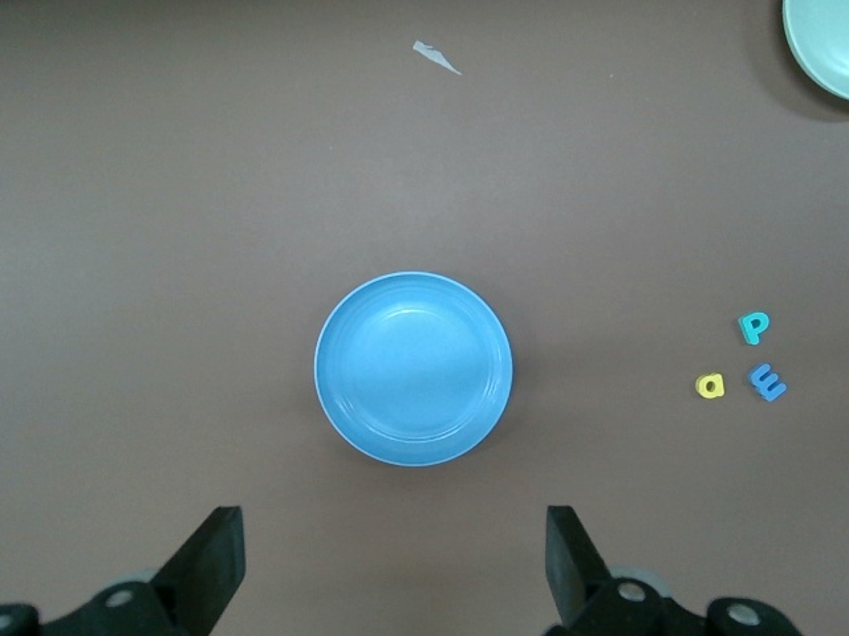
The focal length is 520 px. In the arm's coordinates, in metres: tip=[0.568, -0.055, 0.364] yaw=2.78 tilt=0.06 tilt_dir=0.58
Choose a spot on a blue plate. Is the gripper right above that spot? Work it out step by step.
Blue plate: pixel (414, 363)
Spot straight below the gripper: (430, 337)
Error right in the image ~ -0.017 m
Error up in the image ~ -0.027 m
Image right, in the arm's axes = (cos(yaw), sin(yaw)) = (cos(2.78), sin(2.78)) = (-0.935, 0.354)
Image up, in the arm's axes = (-sin(yaw), cos(yaw)) = (-0.354, -0.935)
Move = error right * image right + error up * image up = -0.017 * (-0.935, 0.354) + (-0.027) * (-0.354, -0.935) = (0.025, 0.019) m
New position = tip + move = (0.568, -0.055) + (0.025, 0.019) = (0.593, -0.036) m
Length of the move = sqrt(0.025**2 + 0.019**2) = 0.031 m
Lined up (within 0.02 m)? 0.031 >= 0.02, so no
